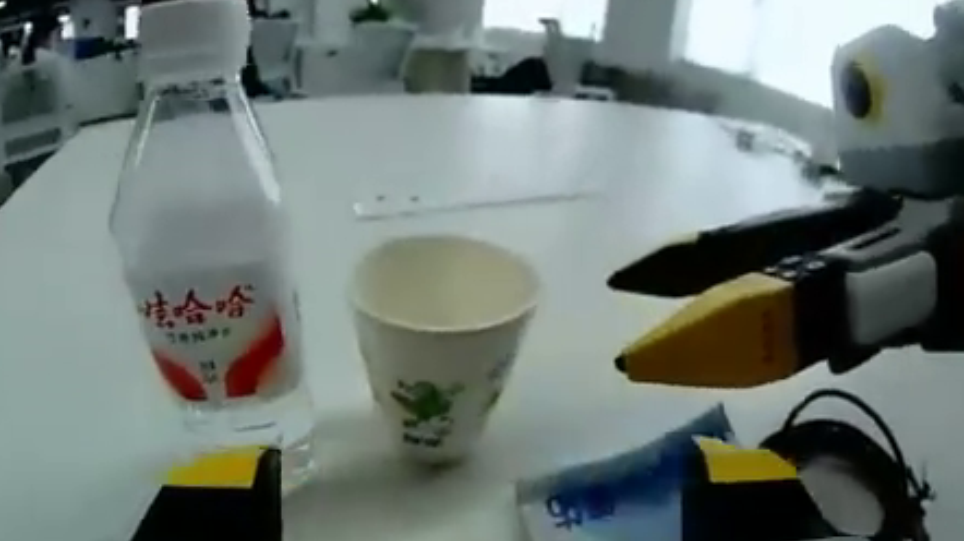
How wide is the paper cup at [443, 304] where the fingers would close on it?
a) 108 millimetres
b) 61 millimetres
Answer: b) 61 millimetres
